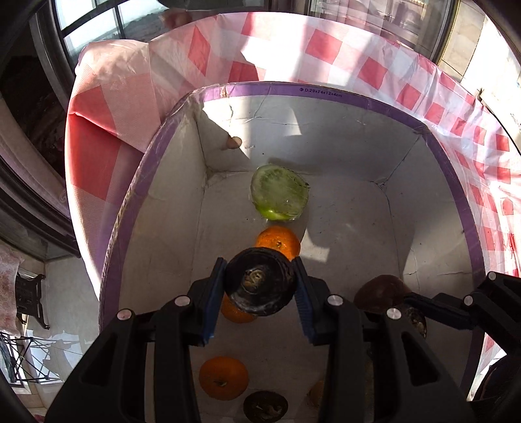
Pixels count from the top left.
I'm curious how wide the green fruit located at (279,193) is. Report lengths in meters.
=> I'd put it at 0.059m.
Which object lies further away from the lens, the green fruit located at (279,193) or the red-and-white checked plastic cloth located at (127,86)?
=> The green fruit is more distant.
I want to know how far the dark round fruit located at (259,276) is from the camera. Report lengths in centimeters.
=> Approximately 10.2cm.
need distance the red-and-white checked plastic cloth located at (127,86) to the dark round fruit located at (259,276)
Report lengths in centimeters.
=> 13.8cm or so.
